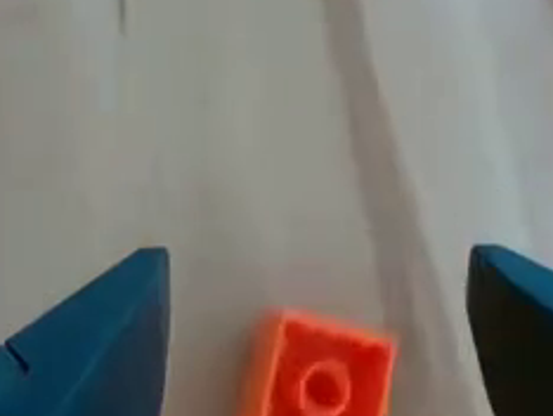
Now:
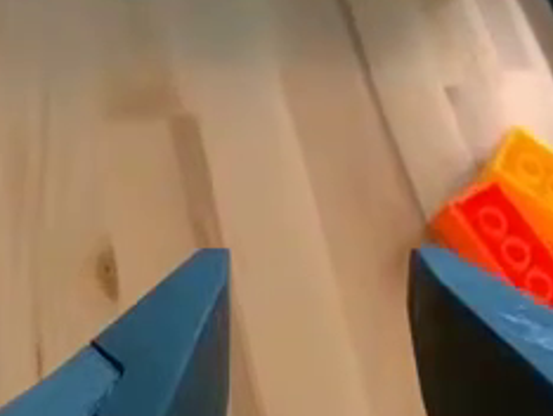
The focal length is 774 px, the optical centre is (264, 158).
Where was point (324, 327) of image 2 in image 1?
[452, 6]
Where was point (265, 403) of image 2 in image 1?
[381, 81]
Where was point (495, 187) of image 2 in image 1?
out of view
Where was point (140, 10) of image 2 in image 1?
out of view
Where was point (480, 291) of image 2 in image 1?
on the gripper
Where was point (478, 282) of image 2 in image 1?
on the gripper
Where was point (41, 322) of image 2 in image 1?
out of view
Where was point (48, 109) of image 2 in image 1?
out of view
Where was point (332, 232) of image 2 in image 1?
out of view
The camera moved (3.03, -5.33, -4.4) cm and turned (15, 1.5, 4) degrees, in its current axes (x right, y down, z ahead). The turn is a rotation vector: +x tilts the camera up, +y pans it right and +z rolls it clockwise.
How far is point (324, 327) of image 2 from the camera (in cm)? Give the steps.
Match in image 1: (452, 6)
Lens distortion: small
Without the rotation = (452, 6) rotated by (-15, -1.5, -4) degrees = (424, 199)
Parallax in y = 199 − 327 = -128 px
Pixels from centre = 199 − 158 = 41 px
Depth = (focal length × move down − pixels from centre × move ahead) / parallax = (774 × (-5.33) − 41 × (-4.4)) / (-128) = (-4125.42 − (-180.4)) / (-128) = -3945.02 / (-128) = 30.8 cm
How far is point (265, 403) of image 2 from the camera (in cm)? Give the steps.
Match in image 1: (381, 81)
Lens distortion: small
Without the rotation = (381, 81) rotated by (-15, -1.5, -4) degrees = (362, 277)
Parallax in y = 277 − 403 = -126 px
Pixels from centre = 277 − 158 = 119 px
Depth = (focal length × move down − pixels from centre × move ahead) / parallax = (774 × (-5.33) − 119 × (-4.4)) / (-126) = (-4125.42 − (-523.6)) / (-126) = -3601.82 / (-126) = 28.6 cm
